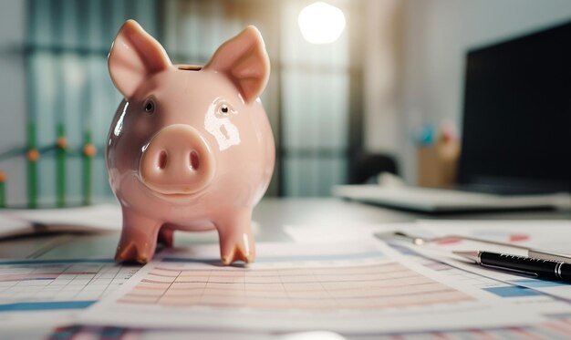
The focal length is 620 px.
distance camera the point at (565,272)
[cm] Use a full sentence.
Relative to the camera, the point at (565,272) sits at a depth of 32.1 centimetres.
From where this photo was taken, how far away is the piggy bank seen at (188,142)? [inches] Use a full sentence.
Seen from the camera, the piggy bank seen at (188,142) lies at a depth of 13.0 inches.
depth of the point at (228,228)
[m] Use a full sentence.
Seen from the camera, the point at (228,228) lies at a depth of 0.370 metres.
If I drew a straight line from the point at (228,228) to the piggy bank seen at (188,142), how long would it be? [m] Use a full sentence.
The Euclidean distance from the point at (228,228) to the piggy bank seen at (188,142) measures 0.066 metres.
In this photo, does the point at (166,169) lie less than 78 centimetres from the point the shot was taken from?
Yes.
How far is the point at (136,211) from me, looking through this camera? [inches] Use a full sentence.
The distance from the camera to the point at (136,211) is 14.4 inches.
